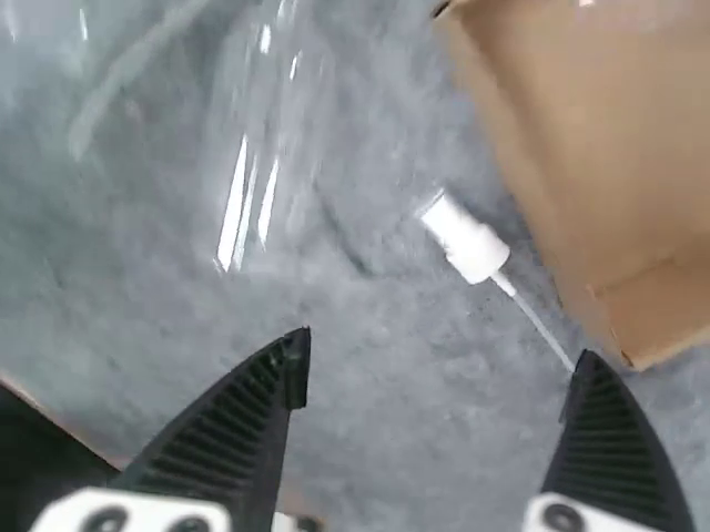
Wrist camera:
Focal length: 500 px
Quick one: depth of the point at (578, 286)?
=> approx. 8.5 inches
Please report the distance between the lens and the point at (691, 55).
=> approx. 8.3 inches
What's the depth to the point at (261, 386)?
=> approx. 4.3 inches
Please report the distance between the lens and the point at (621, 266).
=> approx. 9.4 inches
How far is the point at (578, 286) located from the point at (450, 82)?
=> approx. 4.0 inches
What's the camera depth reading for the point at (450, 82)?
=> approx. 8.4 inches
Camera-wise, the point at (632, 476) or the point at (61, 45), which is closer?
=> the point at (632, 476)
